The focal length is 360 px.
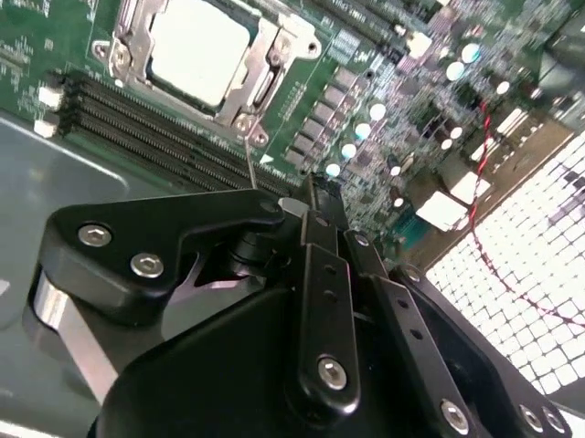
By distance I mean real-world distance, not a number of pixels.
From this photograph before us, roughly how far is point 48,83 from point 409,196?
20.1 cm

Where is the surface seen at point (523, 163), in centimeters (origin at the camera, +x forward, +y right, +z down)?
(17.6, 11.4, -2.6)

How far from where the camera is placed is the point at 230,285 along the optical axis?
0.11 metres

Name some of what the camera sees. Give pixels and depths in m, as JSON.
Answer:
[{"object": "cpu cover", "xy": [267, 68], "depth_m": 0.181}, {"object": "green board", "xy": [27, 46], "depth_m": 0.188}]

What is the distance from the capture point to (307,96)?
0.19m

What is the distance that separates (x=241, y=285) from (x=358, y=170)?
125mm

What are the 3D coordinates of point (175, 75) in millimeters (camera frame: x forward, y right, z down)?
(183, -59, -72)

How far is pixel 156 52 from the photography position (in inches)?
7.01

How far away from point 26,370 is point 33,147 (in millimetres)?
133

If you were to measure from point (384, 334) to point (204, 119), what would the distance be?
0.517 feet

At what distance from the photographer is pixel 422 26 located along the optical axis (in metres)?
0.16

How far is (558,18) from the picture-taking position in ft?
0.54

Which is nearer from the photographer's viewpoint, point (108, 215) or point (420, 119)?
point (108, 215)

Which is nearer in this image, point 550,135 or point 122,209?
point 122,209

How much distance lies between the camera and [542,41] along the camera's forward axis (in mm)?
170

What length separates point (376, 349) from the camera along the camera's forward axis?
8.6cm

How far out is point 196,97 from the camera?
19.1 centimetres

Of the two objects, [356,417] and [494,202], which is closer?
[356,417]
